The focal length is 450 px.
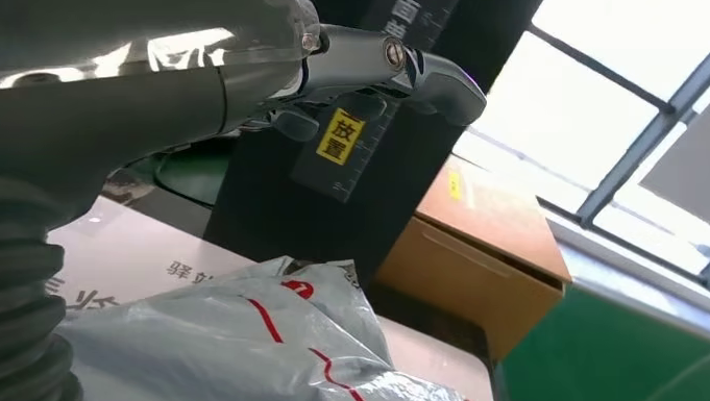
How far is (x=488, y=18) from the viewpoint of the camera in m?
0.279

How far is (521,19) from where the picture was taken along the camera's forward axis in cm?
27.6

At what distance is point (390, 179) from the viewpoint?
0.336 metres

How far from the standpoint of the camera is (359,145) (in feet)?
1.071

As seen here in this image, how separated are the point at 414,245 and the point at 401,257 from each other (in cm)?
1.8

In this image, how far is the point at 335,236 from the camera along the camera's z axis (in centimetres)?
36.3

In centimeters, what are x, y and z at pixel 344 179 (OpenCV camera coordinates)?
(-0.8, -1.5, 34.0)

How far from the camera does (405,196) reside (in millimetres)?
341

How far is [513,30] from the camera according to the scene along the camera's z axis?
0.280m

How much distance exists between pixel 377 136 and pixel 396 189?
4.3 centimetres

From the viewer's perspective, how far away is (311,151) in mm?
333

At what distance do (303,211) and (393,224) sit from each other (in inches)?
2.81

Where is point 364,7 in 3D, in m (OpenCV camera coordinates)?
(0.006, -0.121, 0.286)

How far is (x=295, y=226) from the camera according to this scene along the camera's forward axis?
36.3cm

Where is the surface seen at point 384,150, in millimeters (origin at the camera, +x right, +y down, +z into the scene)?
(21, -36, 327)
